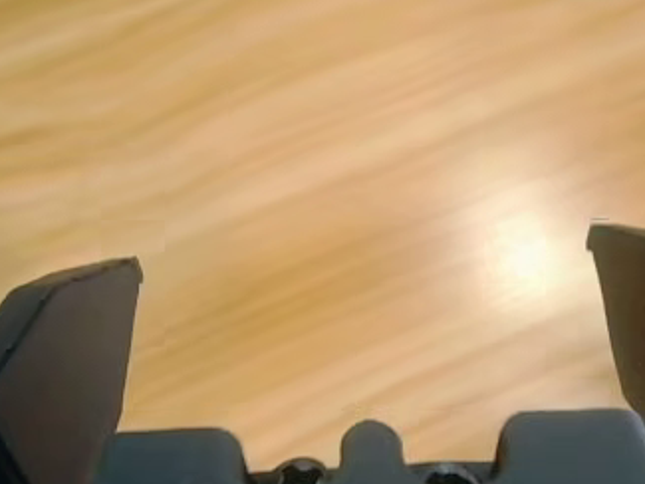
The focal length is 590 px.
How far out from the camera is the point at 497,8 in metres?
0.259

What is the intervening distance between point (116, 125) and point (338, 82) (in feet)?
0.301

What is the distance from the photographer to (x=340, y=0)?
10.00 inches

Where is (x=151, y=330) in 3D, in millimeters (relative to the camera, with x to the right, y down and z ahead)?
(-70, 37, 248)

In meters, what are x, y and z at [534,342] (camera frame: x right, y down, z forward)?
(0.097, 0.045, 0.259)

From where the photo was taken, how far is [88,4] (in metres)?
0.247

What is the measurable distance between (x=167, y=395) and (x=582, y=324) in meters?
0.187

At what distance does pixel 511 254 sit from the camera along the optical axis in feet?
0.848

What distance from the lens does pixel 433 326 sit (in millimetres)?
256

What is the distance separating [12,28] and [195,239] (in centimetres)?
10.5

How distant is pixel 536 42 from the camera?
0.260 meters

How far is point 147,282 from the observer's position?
24.7 cm

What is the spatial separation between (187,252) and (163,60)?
7.7 centimetres

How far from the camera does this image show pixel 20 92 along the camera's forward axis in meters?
0.245

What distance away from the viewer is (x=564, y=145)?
0.260 metres

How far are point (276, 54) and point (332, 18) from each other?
28 mm

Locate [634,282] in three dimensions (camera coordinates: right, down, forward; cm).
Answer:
(5.7, 0.7, 10.4)

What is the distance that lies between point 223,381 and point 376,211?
0.098m
